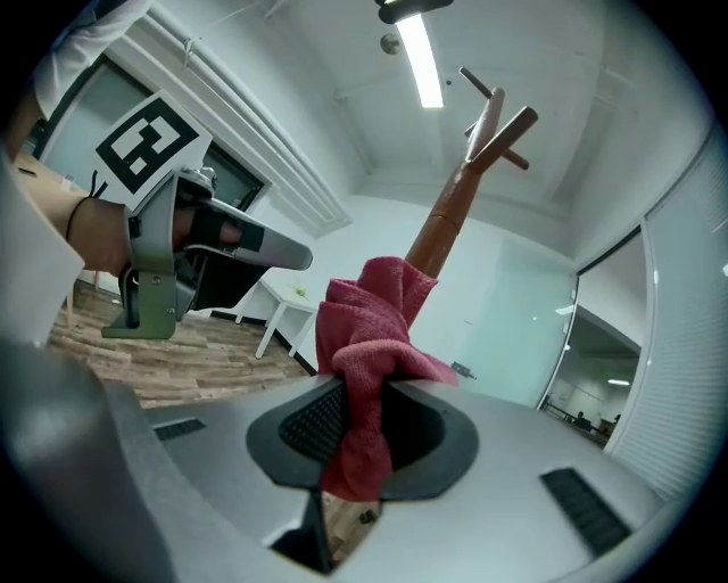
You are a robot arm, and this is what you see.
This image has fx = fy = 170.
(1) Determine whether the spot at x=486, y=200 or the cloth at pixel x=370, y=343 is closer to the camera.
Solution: the cloth at pixel x=370, y=343
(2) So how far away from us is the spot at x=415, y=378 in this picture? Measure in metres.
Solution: 0.083 metres
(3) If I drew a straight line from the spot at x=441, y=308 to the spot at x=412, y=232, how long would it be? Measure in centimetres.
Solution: 92.9 centimetres
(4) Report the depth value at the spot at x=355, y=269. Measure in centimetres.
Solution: 207.3 centimetres
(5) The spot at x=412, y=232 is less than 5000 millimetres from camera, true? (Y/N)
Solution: Y
